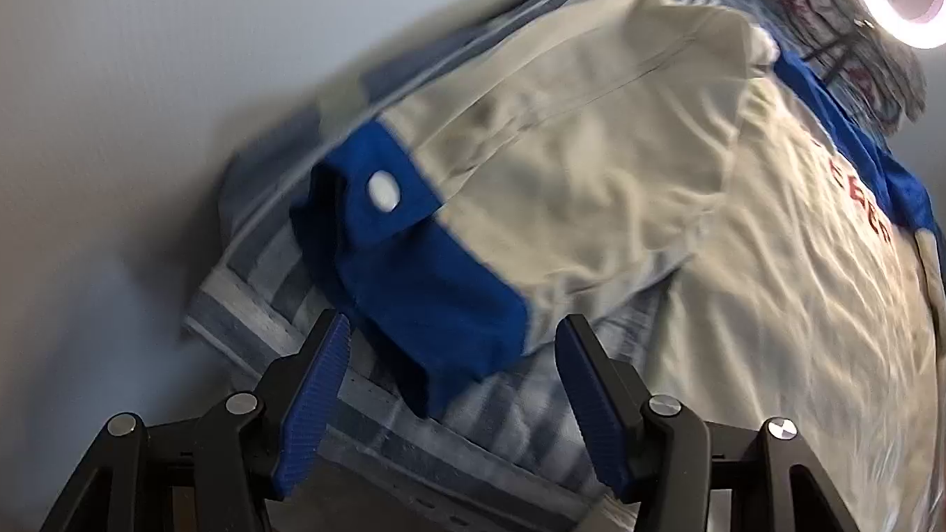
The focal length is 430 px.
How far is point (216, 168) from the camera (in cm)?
20.0
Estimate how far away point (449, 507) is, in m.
0.146
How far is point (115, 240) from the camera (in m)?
0.159
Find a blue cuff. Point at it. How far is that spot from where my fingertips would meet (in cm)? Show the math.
Where the fingertips would meet: pixel (447, 325), depth ≈ 13.1 cm
Blue cuff: pixel (441, 319), depth ≈ 16.8 cm
Ahead = object depth - fingertip depth = 16.8 - 13.1 = 3.7 cm
Right of the fingertips ≈ -0.2 cm
Down from the fingertips ≈ 0.8 cm
Total distance = sqrt(ahead^2 + right^2 + down^2) = sqrt(3.7^2 + (-0.2)^2 + 0.8^2) = 3.8 cm
